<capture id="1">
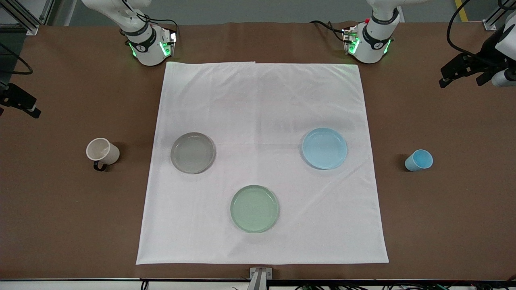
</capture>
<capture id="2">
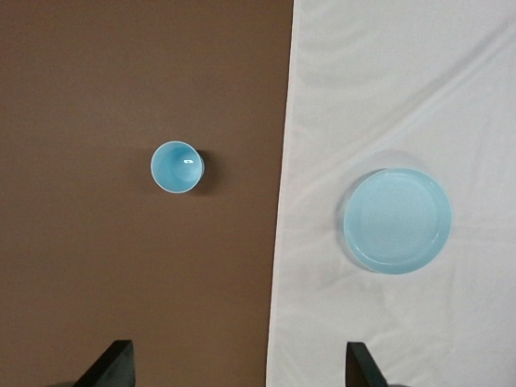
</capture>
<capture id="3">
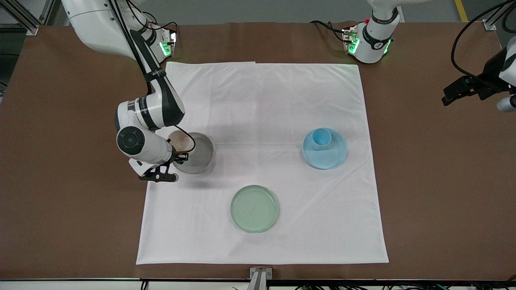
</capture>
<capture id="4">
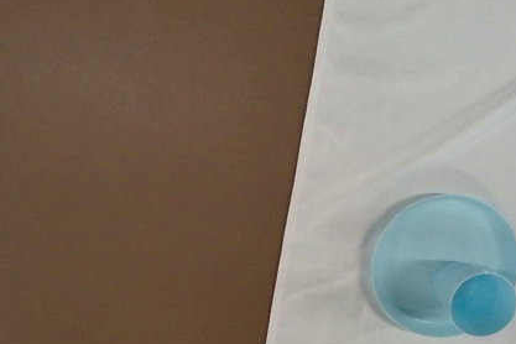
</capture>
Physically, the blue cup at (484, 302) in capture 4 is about 104 mm in length.
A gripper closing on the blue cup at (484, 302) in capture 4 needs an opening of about 73 mm.
